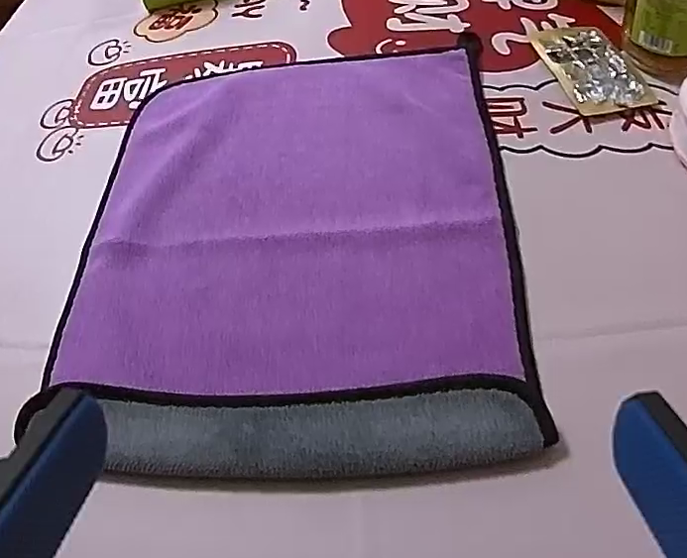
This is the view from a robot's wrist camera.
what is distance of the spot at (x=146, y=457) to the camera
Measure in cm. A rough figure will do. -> 31 cm
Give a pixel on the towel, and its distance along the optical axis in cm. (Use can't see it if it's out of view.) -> (x=297, y=220), 40 cm
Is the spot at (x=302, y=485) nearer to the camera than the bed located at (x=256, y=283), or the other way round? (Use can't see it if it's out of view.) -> can't see it
